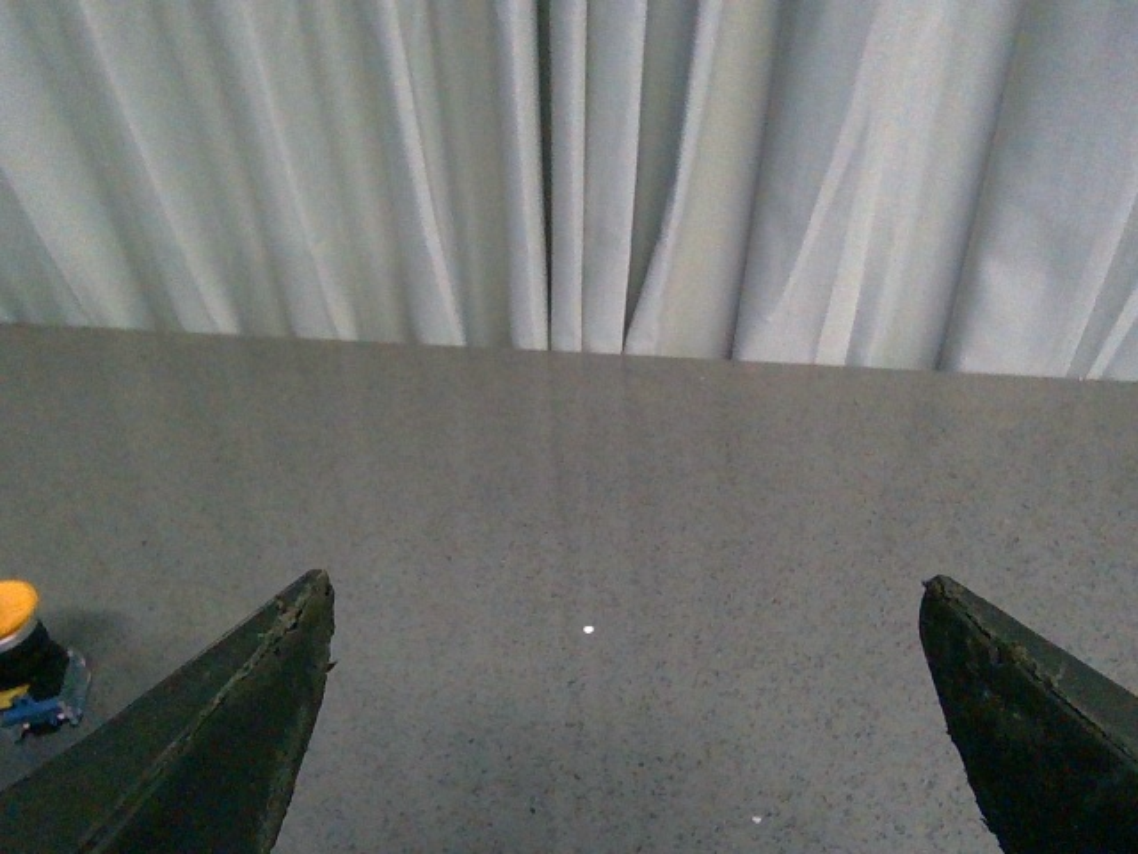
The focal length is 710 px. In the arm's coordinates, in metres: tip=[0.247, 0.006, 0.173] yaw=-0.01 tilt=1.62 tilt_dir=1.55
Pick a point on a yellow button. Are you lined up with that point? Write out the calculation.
Yellow button: pixel (18, 595)
Where the gripper would land if lowered vertically: below the picture
Error right in the picture ~ -0.275 m
Error up in the picture ~ 0.185 m
Picture right, in the arm's axes = (cos(yaw), sin(yaw)) = (cos(-0.01), sin(-0.01)) = (1.000, -0.010)
Picture up, in the arm's axes = (-sin(yaw), cos(yaw)) = (0.010, 1.000)
Move = error right * picture right + error up * picture up = -0.275 * (1.000, -0.010) + 0.185 * (0.010, 1.000) = (-0.273, 0.188) m
New position = tip + move = (0.247, 0.006) + (-0.273, 0.188) = (-0.026, 0.194) m
Length of the move = sqrt((-0.273)**2 + 0.188**2) = 0.331 m
Lined up (within 0.02 m)? 0.331 >= 0.02, so no
